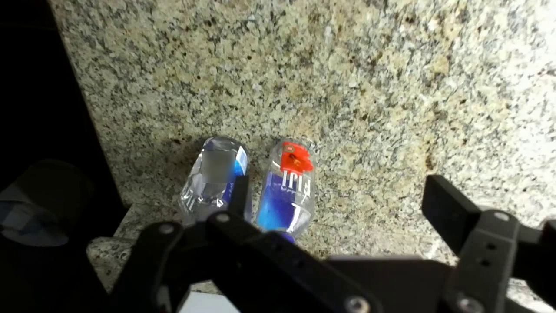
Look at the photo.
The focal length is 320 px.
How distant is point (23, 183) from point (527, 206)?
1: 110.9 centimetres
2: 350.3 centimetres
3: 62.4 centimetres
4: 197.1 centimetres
4
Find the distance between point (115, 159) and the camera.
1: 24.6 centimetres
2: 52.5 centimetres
2
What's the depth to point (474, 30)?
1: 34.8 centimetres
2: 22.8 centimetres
1
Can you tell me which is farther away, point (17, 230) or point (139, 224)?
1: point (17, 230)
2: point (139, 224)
1
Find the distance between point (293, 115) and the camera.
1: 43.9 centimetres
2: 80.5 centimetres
1
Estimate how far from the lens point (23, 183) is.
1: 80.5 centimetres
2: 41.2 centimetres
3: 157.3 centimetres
3
